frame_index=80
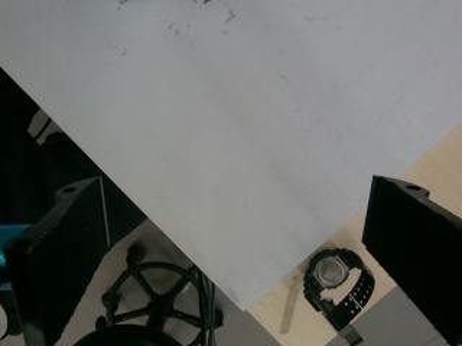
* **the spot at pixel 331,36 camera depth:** 380 millimetres
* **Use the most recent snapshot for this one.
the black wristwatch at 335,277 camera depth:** 413 millimetres
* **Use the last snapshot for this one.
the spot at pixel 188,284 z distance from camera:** 1085 millimetres
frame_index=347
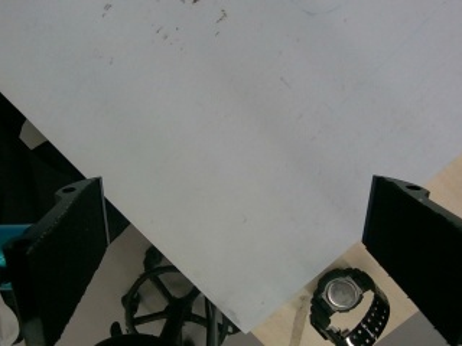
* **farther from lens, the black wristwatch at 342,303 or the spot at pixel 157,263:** the spot at pixel 157,263
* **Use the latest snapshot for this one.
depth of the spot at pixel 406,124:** 346 millimetres
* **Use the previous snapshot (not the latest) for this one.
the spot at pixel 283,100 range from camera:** 385 millimetres
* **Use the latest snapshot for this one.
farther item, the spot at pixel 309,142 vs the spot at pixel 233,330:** the spot at pixel 233,330
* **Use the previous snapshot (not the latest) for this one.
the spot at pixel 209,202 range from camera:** 393 millimetres
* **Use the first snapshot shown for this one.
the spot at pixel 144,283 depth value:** 1021 millimetres
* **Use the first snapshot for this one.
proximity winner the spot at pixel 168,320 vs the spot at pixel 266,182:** the spot at pixel 266,182
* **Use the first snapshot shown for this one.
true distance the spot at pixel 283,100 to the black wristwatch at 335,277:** 234 millimetres
